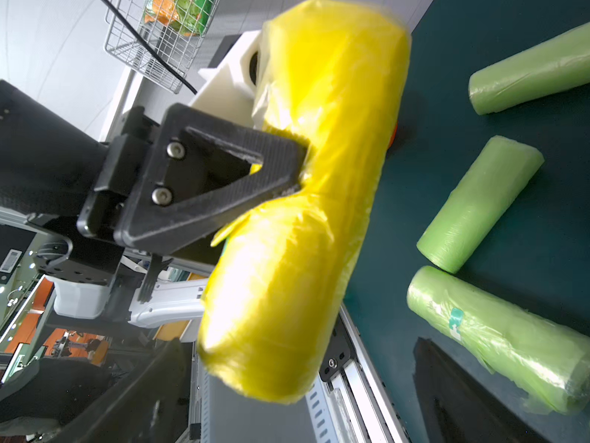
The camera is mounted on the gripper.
Is the yellow roll at (334, 54) positioned on the right or on the left of the green roll at (533, 68), as seen in the image? left
Can you tell me whether moving the gripper 50 centimeters forward would leave its fingertips short of the green roll at (533, 68)? Reply YES or NO. NO
Would getting the yellow roll at (334, 54) to the green roll at (533, 68) involve moving it closer to the camera or farther from the camera? farther
